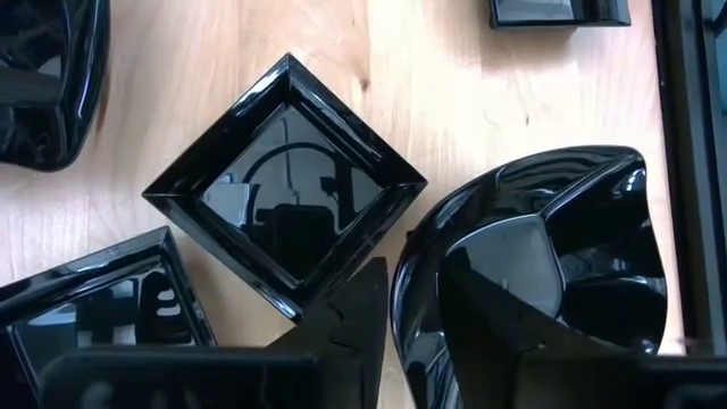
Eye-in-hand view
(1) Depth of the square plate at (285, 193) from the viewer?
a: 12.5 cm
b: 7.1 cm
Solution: a
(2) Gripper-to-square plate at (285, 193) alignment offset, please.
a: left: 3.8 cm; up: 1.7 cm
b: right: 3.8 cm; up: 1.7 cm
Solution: a
